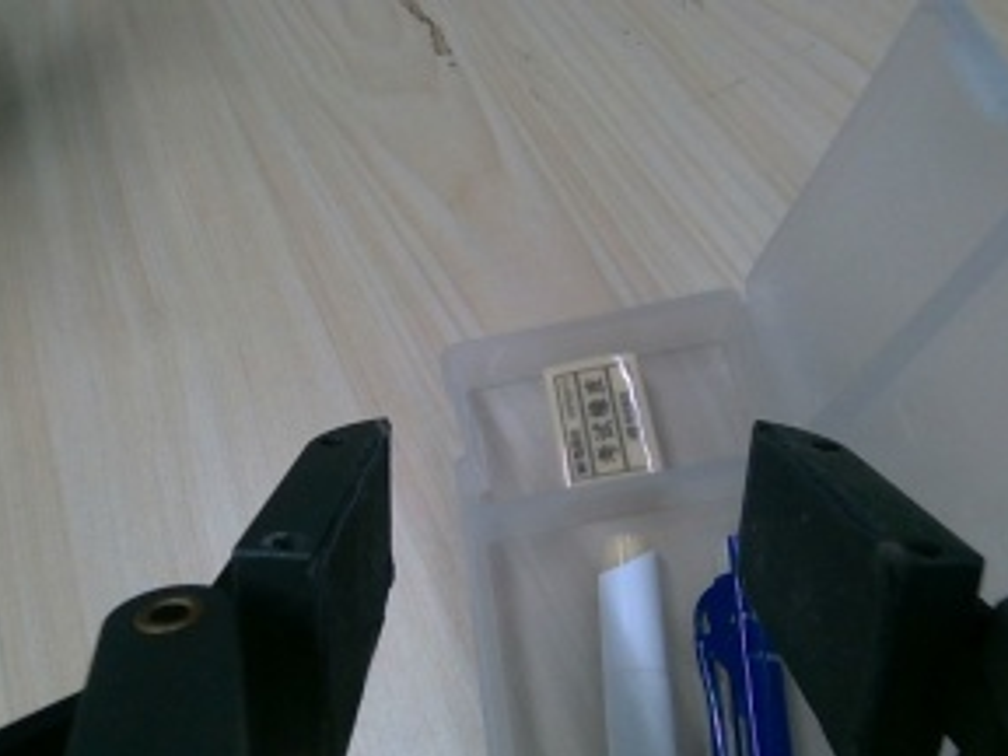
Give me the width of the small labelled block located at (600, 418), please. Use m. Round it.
0.02 meters.
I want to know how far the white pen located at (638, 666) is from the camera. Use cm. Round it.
15 centimeters.
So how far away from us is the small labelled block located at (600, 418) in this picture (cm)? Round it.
17 centimeters.
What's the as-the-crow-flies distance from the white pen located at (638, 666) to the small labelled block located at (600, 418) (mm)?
55 millimeters.
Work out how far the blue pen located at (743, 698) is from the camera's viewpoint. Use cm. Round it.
14 centimeters.
